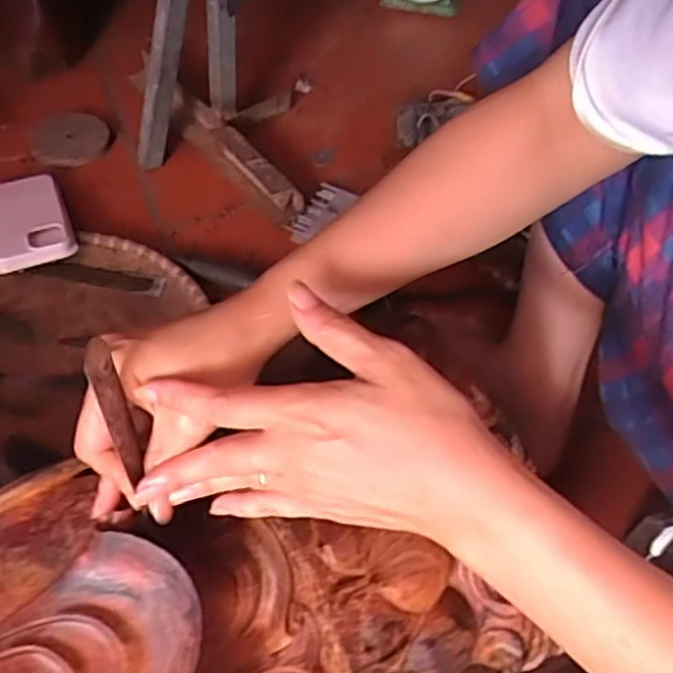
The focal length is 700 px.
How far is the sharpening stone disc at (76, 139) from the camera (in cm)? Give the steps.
Edge pixels: (30, 139), (111, 139)
Actual span: about 10.4 cm
Span in pixels = 111 - 30 = 81 px
Distance from the camera = focal length * actual span / span in pixels = 700 * 10.4 / 81 = 89.9 cm
